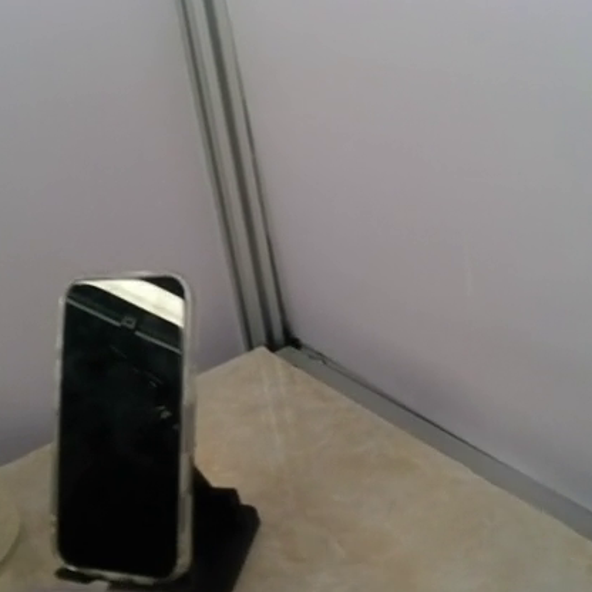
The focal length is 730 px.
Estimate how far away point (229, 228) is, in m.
0.625
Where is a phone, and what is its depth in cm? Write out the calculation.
Pixel: (127, 383)
Edge pixels: (121, 579), (127, 274)
Span in pixels = √((127 - 121)² + (579 - 274)²) = 305 px
Actual span ≈ 14.9 cm
Depth = focal length · actual span / span in pixels = 730 · 14.9 / 305 = 35.7 cm
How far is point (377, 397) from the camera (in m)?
0.566
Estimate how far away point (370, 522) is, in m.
0.422
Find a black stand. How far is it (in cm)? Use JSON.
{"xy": [225, 522], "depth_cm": 42.4}
